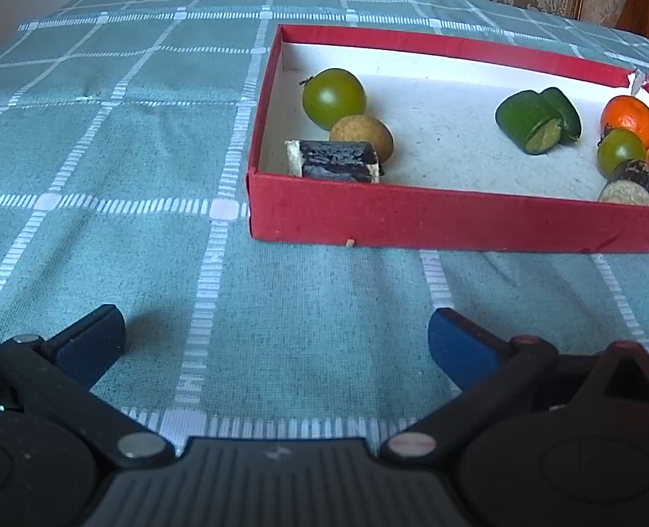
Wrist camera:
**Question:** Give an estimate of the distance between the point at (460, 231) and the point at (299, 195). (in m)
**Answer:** Somewhere around 0.069 m.

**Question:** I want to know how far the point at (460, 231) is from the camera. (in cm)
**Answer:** 18.5 cm from the camera.

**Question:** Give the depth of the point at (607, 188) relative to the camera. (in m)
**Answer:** The point at (607, 188) sits about 0.196 m away.

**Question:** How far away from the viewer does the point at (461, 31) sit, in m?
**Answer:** Somewhere near 0.433 m.

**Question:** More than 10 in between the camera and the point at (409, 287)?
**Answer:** no

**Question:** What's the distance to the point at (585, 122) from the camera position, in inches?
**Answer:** Roughly 11.7 in.

